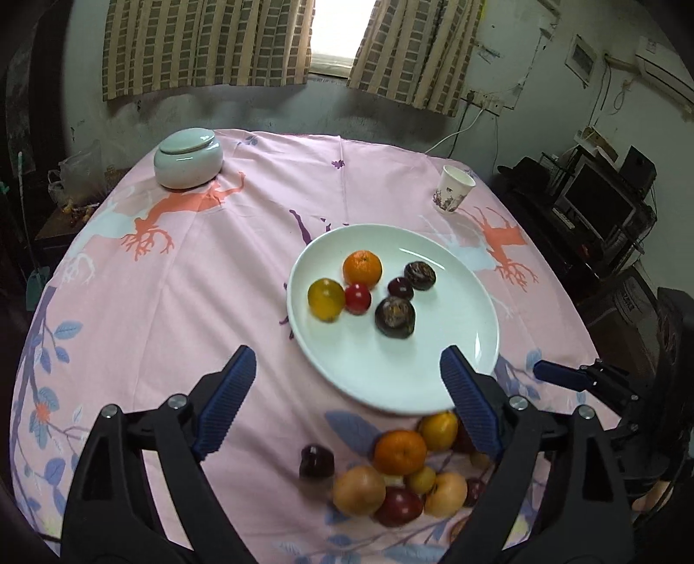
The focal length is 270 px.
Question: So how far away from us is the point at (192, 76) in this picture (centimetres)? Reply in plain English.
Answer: The camera's distance to the point at (192, 76) comes out to 67.6 centimeters.

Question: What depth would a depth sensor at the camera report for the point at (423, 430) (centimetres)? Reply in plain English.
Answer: The point at (423, 430) has a depth from the camera of 20.4 centimeters.

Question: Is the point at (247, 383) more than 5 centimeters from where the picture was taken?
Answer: Yes

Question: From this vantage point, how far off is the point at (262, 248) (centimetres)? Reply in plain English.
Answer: The point at (262, 248) has a depth from the camera of 33.6 centimeters.

